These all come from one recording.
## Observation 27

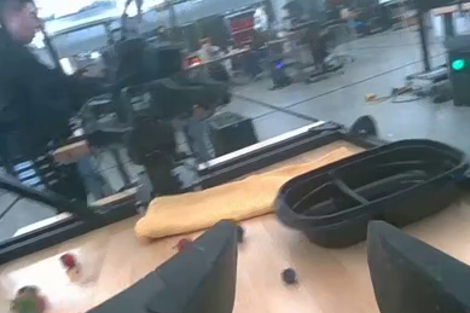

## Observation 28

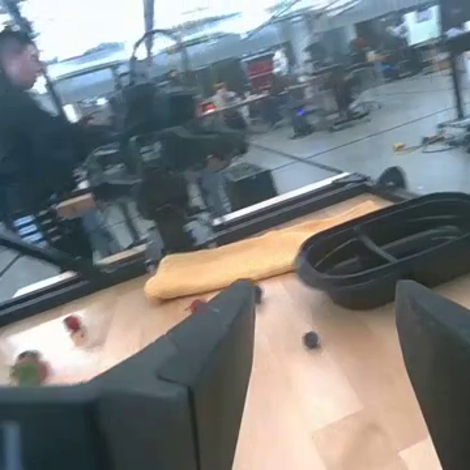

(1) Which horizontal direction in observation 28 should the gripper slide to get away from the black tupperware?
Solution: Left.
